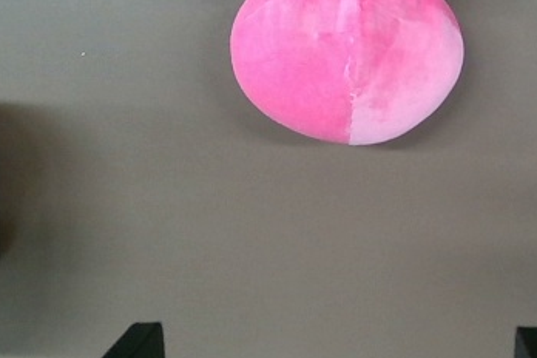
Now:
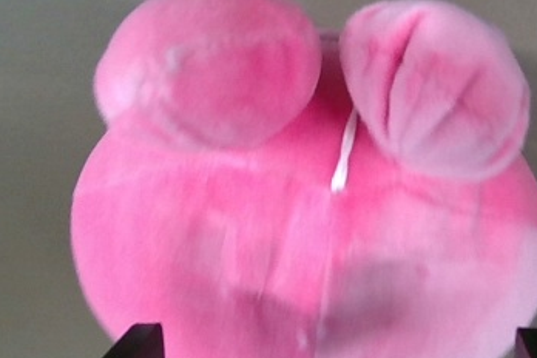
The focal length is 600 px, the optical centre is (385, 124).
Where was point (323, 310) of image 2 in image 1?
[358, 34]
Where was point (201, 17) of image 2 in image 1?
out of view
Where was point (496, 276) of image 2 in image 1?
[430, 30]
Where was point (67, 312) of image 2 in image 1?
[203, 146]
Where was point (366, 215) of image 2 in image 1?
out of view
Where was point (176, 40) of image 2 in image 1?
out of view
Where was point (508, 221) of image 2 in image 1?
[432, 6]
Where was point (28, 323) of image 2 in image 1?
[181, 156]
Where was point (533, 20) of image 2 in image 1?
out of view
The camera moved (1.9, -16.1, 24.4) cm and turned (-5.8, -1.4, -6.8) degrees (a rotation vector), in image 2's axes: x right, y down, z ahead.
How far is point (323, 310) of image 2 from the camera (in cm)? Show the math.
In image 1: (358, 34)
Lens distortion: small
With the camera's turn undone = (358, 34) rotated by (5.8, 1.4, 6.8) degrees = (387, -31)
Shift in y = -31 − 310 = -341 px
Pixels from centre = -31 − 124 = -155 px
Depth = (focal length × move down − pixels from centre × move ahead) / shift = (600 × (-16.1) − (-155) × 24.4) / (-341) = (-9660 − (-3782)) / (-341) = -5878 / (-341) = 17.2 cm
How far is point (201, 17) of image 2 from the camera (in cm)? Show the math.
In image 1: out of view, so can't triangulate
Depth ≈ 12.4 cm
